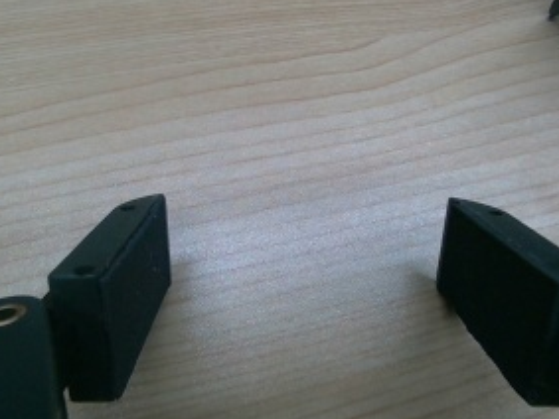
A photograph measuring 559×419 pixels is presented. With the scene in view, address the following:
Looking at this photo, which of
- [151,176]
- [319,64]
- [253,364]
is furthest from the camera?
[319,64]

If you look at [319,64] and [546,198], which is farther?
[319,64]

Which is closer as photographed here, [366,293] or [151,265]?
[151,265]

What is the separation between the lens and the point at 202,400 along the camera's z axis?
3.79 inches

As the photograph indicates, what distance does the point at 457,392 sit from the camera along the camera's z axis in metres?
0.10

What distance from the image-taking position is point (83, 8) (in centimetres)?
15.3

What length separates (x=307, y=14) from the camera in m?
0.16

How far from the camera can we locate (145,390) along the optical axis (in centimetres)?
9.7

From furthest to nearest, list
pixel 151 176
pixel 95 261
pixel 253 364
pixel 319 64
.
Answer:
pixel 319 64
pixel 151 176
pixel 253 364
pixel 95 261

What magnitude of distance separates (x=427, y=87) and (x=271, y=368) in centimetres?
10.1

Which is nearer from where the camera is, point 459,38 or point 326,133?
point 326,133

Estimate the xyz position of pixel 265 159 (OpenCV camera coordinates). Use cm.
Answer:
(-0.4, -1.5, 12.7)

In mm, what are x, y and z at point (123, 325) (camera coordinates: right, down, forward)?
(-26, 19, 70)

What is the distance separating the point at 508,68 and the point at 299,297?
0.11 m

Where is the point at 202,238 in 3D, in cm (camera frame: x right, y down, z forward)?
(-2.1, 0.8, 11.5)

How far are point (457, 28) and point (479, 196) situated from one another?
0.07 meters

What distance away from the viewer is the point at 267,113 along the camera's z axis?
0.14m

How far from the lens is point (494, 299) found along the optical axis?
3.04 inches

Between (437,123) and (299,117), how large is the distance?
0.04m

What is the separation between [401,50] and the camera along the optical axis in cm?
15.0

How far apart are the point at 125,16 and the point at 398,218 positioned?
11.9 cm

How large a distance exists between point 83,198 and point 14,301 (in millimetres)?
59

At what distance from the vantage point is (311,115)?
0.443 feet
